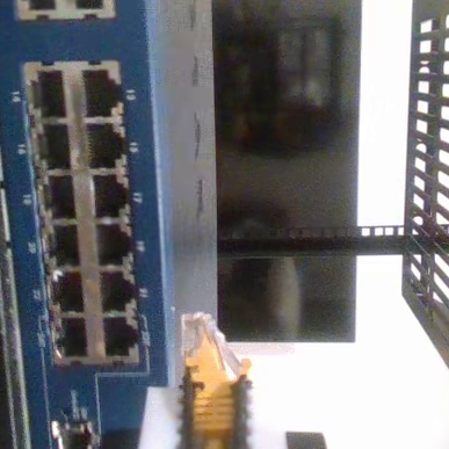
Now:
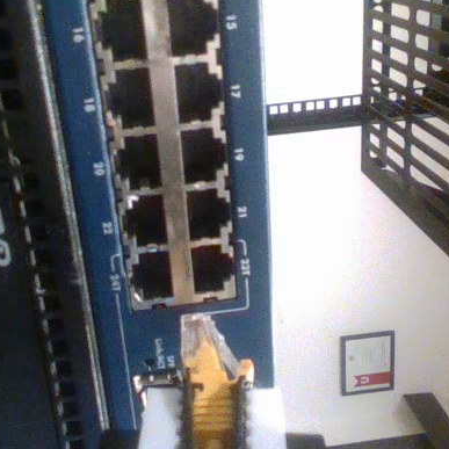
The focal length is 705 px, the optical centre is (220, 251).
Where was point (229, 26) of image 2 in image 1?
[132, 149]
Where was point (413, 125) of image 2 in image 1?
[436, 256]
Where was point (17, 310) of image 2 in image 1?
out of view
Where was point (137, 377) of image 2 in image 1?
[55, 423]
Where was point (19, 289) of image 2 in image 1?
out of view
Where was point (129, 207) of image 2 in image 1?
[54, 279]
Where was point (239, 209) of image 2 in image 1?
[141, 290]
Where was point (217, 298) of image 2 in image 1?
[123, 362]
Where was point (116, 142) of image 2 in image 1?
[46, 228]
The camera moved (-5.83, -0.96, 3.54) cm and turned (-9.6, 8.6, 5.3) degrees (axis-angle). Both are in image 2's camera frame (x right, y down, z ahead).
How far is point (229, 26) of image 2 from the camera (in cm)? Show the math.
Same point in image 1: (132, 149)
Lens distortion: small
With the camera's turn undone = (132, 149) rotated by (9.6, -8.6, -5.3) degrees = (0, 33)
Disparity in x = 0 - 229 = -229 px
Pixels from centre = 0 - 220 = -220 px
Depth = (focal length · move right - pixels from centre · move ahead) / disparity = (705 · (-5.83) - (-220) · 3.54) / (-229) = (-4110.15 - (-778.8)) / (-229) = -3331.35 / (-229) = 14.5 cm
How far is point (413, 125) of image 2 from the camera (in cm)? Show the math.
Same point in image 1: (436, 256)
Lens distortion: small
With the camera's turn undone = (436, 256) rotated by (9.6, -8.6, -5.3) degrees = (321, 124)
Disparity in x = 321 - 413 = -92 px
Pixels from centre = 321 - 220 = 101 px
Depth = (focal length · move right - pixels from centre · move ahead) / disparity = (705 · (-5.83) - 101 · 3.54) / (-92) = (-4110.15 - 357.54) / (-92) = -4467.69 / (-92) = 48.6 cm
